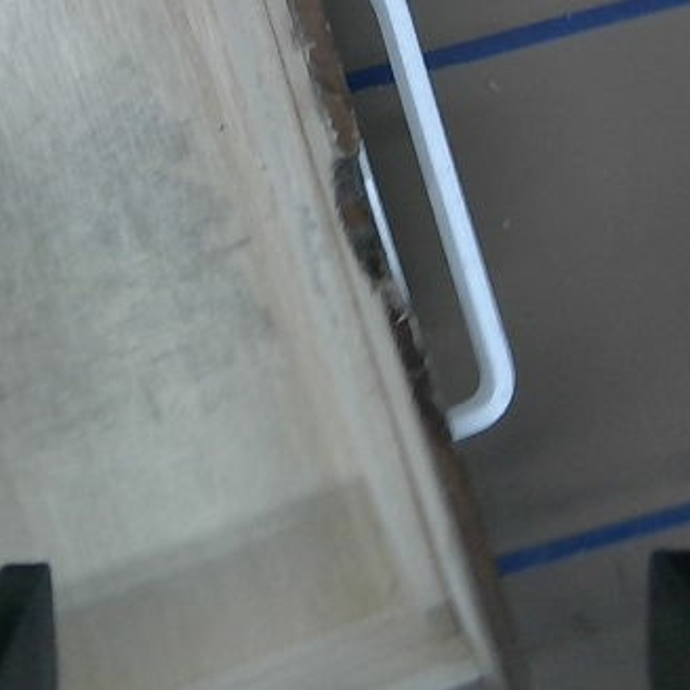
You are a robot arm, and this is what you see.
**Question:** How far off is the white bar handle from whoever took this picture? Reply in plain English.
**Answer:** Looking through the camera, the white bar handle is about 32.9 centimeters away.

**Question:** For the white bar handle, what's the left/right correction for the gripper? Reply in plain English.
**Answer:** The left-right offset of the white bar handle with respect to the end effector is 5.5 centimeters to the right.

